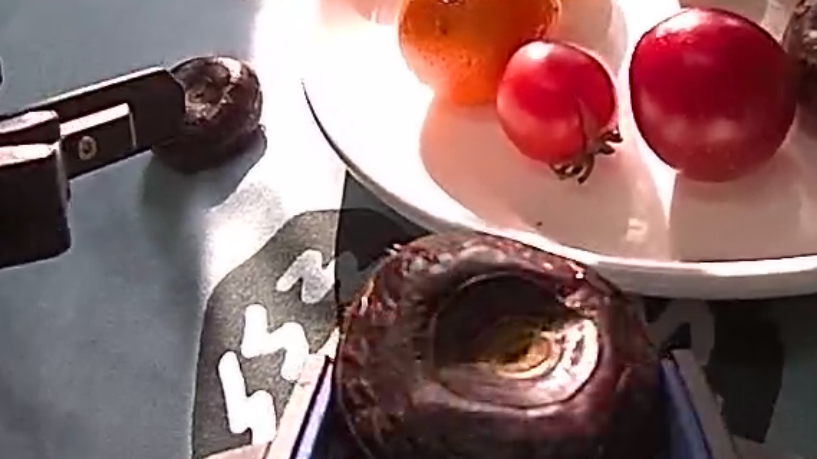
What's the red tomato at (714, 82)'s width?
37 mm
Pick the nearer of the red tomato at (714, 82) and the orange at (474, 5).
the red tomato
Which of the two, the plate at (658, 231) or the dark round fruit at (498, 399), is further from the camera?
the plate
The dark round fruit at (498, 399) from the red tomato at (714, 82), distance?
105 mm
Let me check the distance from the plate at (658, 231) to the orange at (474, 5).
76 mm
